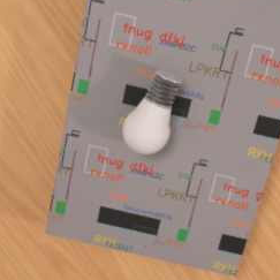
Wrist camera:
Q: Calculate the distance from the bulb at (152,115) to the spot at pixel (26,114).
[1] 5.1 cm [2] 10.3 cm
A: [2] 10.3 cm
Q: Give me the range from the camera to the book at (216,108).
[1] 22.8 cm [2] 36.1 cm [3] 14.5 cm
A: [2] 36.1 cm
Q: Depth reading at the bulb at (152,115)?
[1] 34.0 cm [2] 72.5 cm [3] 15.9 cm [4] 154.5 cm
A: [1] 34.0 cm
Q: Distance of the spot at pixel (6,11) from the lens?
[1] 83.2 cm [2] 8.0 cm [3] 17.5 cm [4] 38.2 cm
A: [4] 38.2 cm
Q: I need the actual distance from the book at (216,108) to the spot at pixel (123,189), not the on-screen one.
[1] 7.8 cm [2] 15.2 cm
A: [1] 7.8 cm
